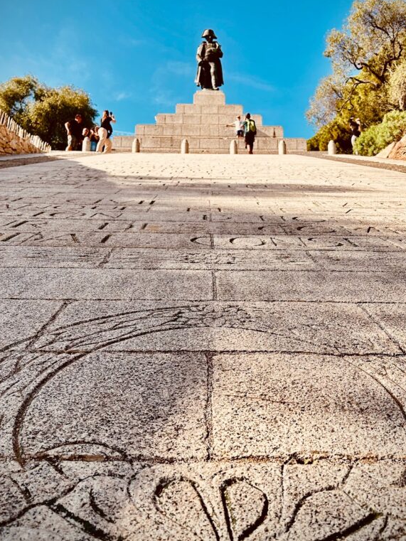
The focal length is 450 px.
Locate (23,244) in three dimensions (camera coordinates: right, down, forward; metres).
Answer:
(-1.26, -0.18, 3.18)

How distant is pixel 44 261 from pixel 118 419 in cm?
178

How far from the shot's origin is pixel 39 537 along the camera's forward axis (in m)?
0.87

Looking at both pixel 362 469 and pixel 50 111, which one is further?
pixel 50 111

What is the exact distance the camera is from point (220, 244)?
3253 mm

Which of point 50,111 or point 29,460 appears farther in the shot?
point 50,111

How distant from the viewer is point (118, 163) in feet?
39.7

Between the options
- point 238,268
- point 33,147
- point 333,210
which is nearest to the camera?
point 238,268

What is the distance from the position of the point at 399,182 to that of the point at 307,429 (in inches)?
293

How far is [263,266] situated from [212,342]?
1158 millimetres

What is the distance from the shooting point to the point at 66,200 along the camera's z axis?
553 centimetres

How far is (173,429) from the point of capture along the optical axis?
1155 millimetres

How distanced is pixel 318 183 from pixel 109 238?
501 cm

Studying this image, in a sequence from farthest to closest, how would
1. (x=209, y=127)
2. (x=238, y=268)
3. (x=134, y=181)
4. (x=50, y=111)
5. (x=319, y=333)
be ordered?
(x=50, y=111) > (x=209, y=127) > (x=134, y=181) > (x=238, y=268) > (x=319, y=333)

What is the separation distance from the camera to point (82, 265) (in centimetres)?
269

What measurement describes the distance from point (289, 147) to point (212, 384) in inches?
975

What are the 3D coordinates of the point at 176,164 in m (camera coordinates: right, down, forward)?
(-0.72, -2.91, 12.26)

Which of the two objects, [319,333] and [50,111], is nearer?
[319,333]

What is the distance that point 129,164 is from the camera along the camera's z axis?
11.9 m

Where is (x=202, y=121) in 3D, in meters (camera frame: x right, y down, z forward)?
(-0.04, -9.11, 27.06)

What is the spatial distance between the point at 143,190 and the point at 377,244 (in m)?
4.07

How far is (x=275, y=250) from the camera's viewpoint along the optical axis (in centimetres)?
310

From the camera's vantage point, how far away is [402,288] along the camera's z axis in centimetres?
230
